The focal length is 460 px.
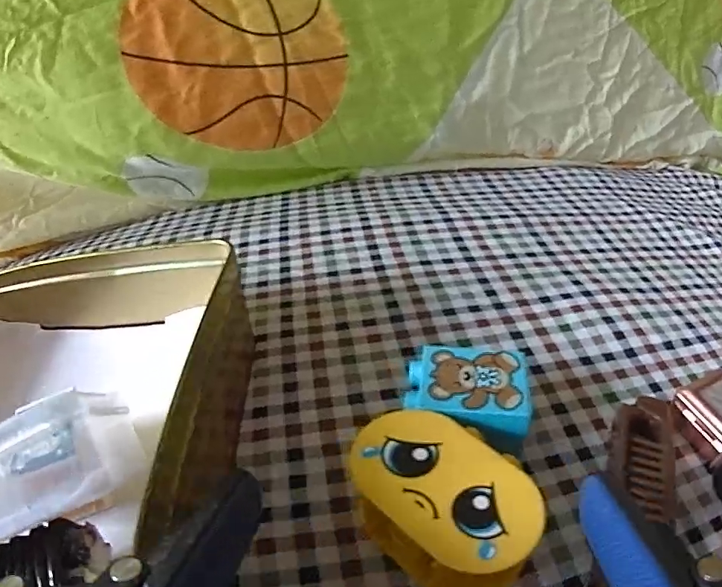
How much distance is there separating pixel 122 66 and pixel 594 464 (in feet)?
1.14

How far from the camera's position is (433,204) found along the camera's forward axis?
33.1 centimetres

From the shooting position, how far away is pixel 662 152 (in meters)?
0.39

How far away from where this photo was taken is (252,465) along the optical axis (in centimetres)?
16.0

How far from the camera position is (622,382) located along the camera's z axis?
18.0 cm

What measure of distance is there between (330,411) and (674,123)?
0.45 meters

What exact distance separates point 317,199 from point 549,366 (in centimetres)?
22.8

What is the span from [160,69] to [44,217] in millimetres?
160

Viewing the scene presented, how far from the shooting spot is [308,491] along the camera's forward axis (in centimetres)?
14.9

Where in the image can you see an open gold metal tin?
[194,321]

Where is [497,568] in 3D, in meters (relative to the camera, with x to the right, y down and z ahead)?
(0.033, 0.068, 0.094)

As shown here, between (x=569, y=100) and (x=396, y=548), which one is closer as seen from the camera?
(x=396, y=548)

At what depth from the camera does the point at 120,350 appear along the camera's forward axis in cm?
20.9

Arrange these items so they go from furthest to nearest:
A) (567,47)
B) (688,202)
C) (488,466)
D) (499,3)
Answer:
(688,202), (567,47), (499,3), (488,466)

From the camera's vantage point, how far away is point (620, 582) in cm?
6.6

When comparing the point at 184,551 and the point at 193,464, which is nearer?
the point at 184,551

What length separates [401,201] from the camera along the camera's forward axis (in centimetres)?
34.0

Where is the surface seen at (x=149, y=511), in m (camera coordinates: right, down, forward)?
(-0.052, 0.049, 0.090)
